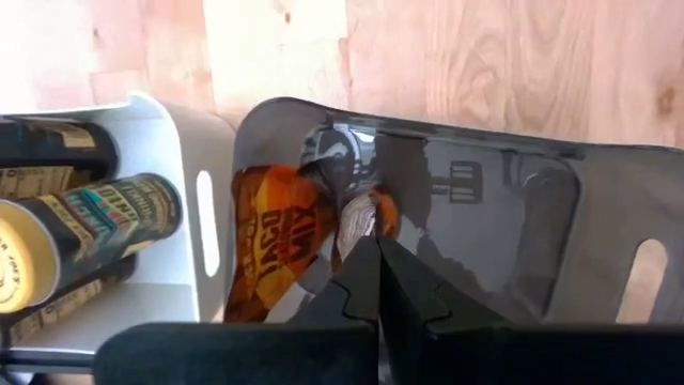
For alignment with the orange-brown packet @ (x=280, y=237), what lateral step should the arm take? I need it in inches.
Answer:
In the left-right direction, the orange-brown packet @ (x=280, y=237) is displaced from the claw by 1.6 inches to the left.
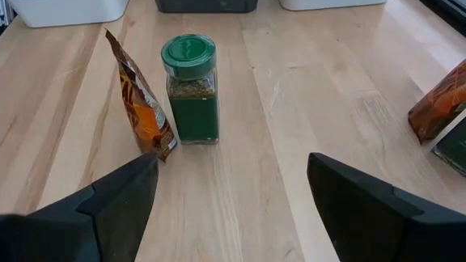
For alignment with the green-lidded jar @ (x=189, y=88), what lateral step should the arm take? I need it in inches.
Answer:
In the left-right direction, the green-lidded jar @ (x=189, y=88) is displaced from the claw by 1.0 inches to the left.
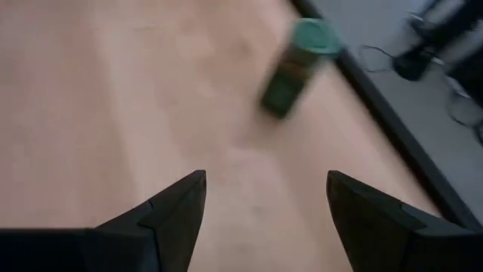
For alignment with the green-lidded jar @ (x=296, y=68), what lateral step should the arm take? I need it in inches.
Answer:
In the left-right direction, the green-lidded jar @ (x=296, y=68) is displaced from the claw by 1.5 inches to the right.
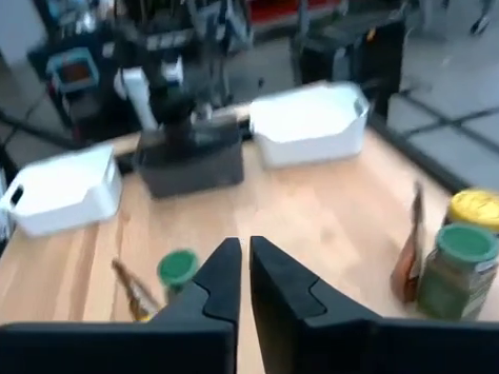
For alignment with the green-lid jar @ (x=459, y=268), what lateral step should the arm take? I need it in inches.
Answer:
In the left-right direction, the green-lid jar @ (x=459, y=268) is displaced from the claw by 7.9 inches to the right.
